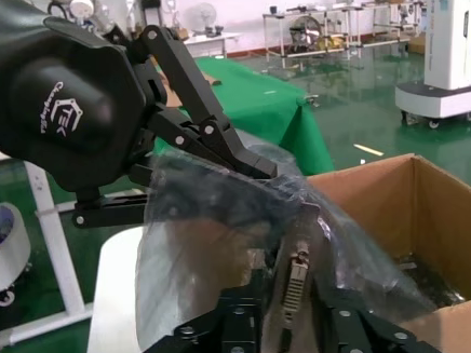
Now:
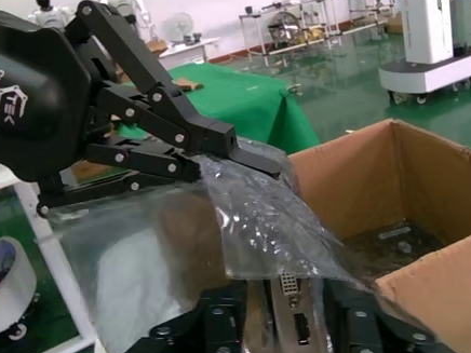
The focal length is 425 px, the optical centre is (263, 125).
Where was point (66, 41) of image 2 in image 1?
[127, 61]
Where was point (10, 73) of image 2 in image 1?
[68, 86]
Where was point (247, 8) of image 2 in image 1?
[272, 7]
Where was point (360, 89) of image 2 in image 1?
[373, 104]
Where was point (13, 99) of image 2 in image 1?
[68, 112]
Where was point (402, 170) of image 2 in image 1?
[416, 205]
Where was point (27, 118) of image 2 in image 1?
[79, 132]
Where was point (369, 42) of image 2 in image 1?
[389, 58]
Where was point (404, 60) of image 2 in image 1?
[422, 83]
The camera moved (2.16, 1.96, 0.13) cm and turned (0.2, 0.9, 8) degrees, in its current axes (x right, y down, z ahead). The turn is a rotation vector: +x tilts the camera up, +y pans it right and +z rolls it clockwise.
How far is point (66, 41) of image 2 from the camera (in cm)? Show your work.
Same point in image 1: (127, 61)
Lens distortion: small
Without the rotation = (127, 61) rotated by (-0.2, -0.9, -8) degrees = (112, 82)
Parallax in x = 112 − 66 = 46 px
Pixels from centre = 112 − 263 = -151 px
Depth = (focal length × move right − pixels from centre × move ahead) / parallax = (425 × 2.16 − (-151) × 0.13) / 46 = (918 − (-19.63)) / 46 = 937.63 / 46 = 20.4 cm
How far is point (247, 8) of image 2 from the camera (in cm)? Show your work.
Same point in image 1: (272, 7)
Lens distortion: small
Without the rotation = (272, 7) rotated by (-0.2, -0.9, -8) degrees = (249, 9)
Parallax in x = 249 − 247 = 2 px, too small to triangulate
Depth by eye ≈ 569.4 cm
